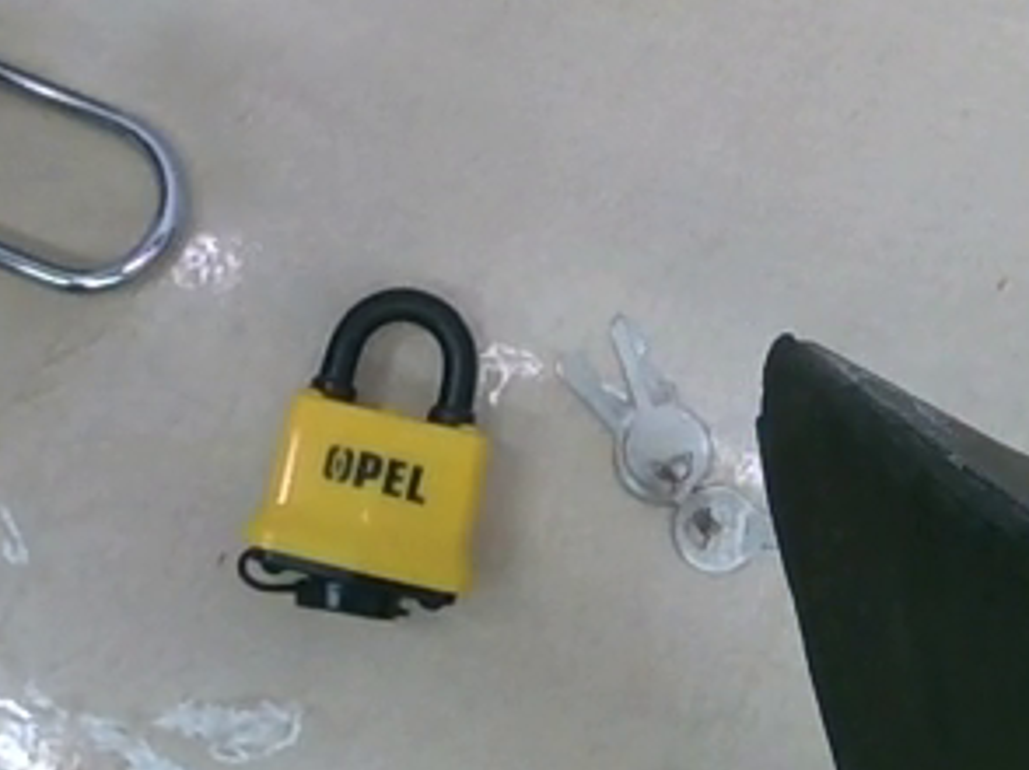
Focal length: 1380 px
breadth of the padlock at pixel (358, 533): 4.3 centimetres.
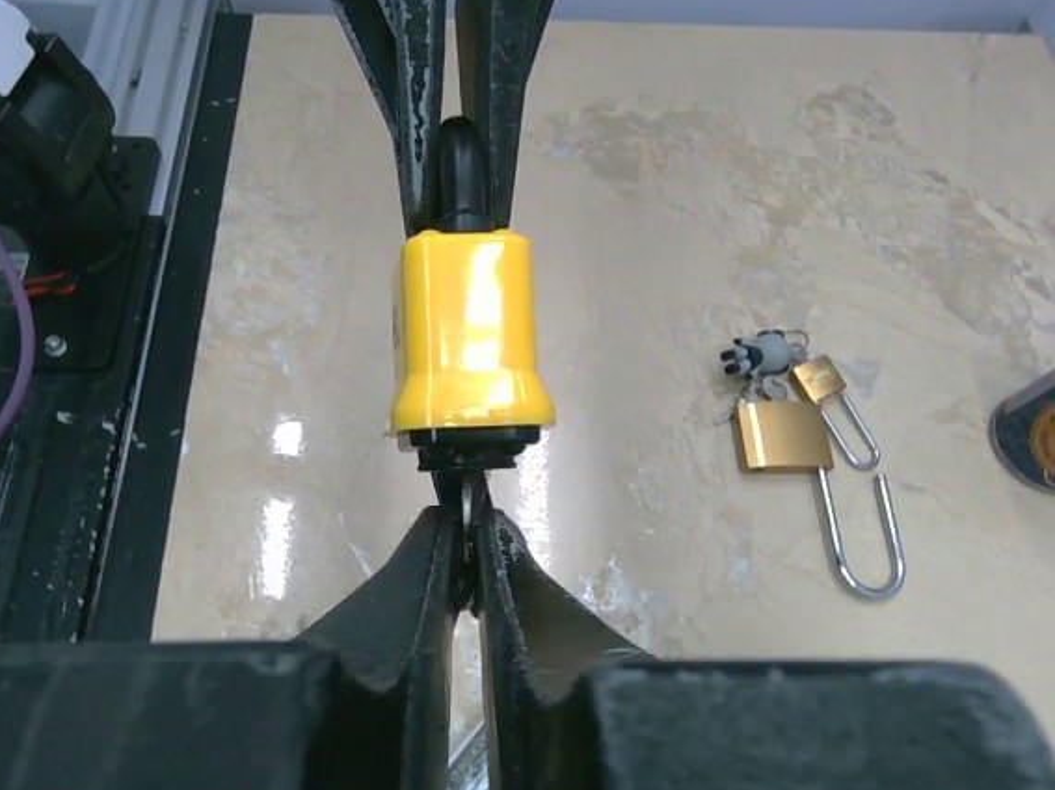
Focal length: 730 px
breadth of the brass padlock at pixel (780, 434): 5.8 centimetres.
